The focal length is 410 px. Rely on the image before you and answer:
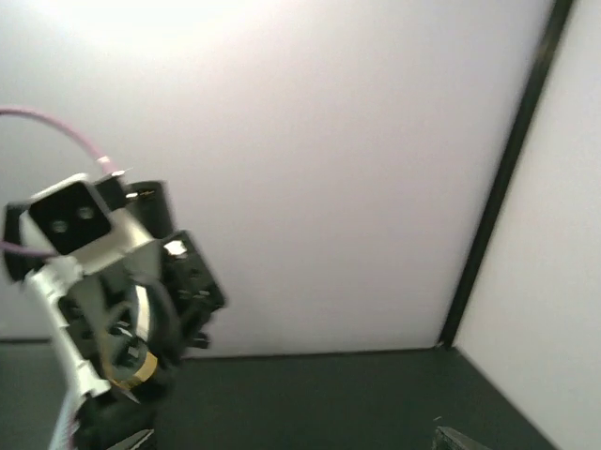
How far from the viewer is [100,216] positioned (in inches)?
10.30

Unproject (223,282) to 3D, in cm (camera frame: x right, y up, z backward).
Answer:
(-15.5, -11.7, -81.9)

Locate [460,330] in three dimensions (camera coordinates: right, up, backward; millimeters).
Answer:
(393, -260, -1010)

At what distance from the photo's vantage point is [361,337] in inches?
38.04

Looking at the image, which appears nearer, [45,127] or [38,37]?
[38,37]

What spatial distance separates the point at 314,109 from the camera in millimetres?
745

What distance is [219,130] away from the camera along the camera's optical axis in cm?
71.4

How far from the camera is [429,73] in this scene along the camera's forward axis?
2.556 feet

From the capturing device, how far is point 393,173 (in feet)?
2.751

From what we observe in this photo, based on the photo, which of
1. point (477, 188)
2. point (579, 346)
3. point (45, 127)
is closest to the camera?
point (45, 127)

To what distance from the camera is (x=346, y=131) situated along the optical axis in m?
0.778

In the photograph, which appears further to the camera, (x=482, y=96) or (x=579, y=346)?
(x=482, y=96)

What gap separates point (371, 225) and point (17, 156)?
66.3 centimetres

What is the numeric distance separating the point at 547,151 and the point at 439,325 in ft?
1.553

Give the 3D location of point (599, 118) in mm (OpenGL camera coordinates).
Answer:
(517, 184, -717)

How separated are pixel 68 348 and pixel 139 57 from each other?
1.727 ft

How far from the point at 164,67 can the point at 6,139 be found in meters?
0.280

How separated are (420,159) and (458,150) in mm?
90

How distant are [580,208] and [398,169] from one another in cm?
32.8

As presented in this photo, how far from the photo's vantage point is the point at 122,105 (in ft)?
2.166

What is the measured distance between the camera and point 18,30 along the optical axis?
58.7cm

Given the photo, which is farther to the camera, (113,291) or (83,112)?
(83,112)

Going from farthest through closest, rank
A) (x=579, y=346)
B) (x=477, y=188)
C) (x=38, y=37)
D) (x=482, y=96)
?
(x=477, y=188), (x=482, y=96), (x=579, y=346), (x=38, y=37)
